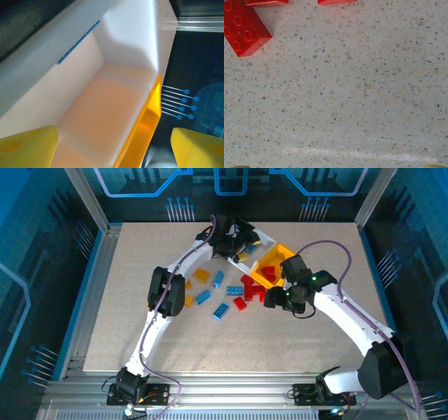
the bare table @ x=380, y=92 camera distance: 21 cm
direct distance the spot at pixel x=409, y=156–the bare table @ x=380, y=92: 6 cm
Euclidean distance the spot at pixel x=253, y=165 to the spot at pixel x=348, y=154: 11 cm
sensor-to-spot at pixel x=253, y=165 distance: 26 cm
